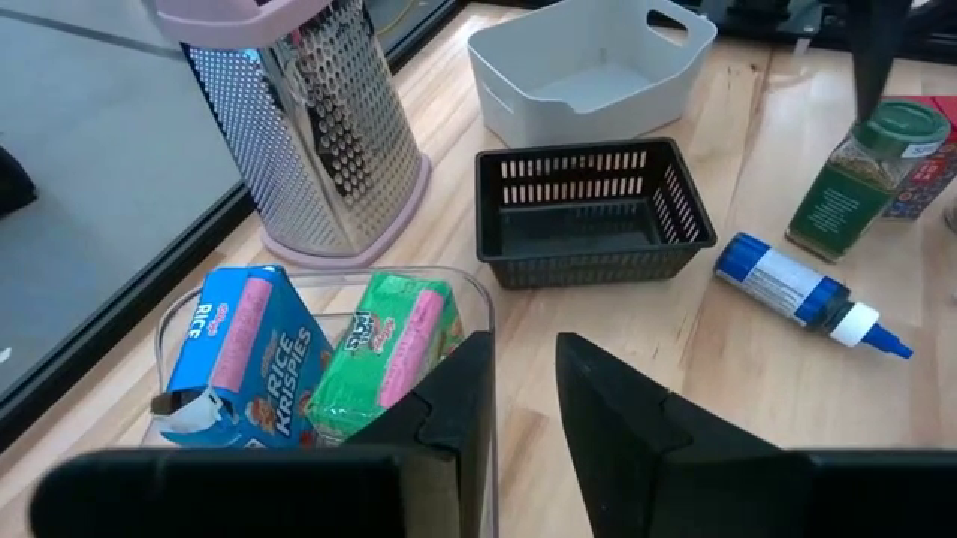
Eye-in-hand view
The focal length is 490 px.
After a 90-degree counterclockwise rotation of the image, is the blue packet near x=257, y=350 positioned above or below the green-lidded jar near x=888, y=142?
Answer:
below
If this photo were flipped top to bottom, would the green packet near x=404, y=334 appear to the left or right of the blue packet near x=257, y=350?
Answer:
right
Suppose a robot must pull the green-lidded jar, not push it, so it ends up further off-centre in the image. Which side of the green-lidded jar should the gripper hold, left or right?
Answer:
right
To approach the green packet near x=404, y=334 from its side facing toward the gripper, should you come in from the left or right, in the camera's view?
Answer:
right
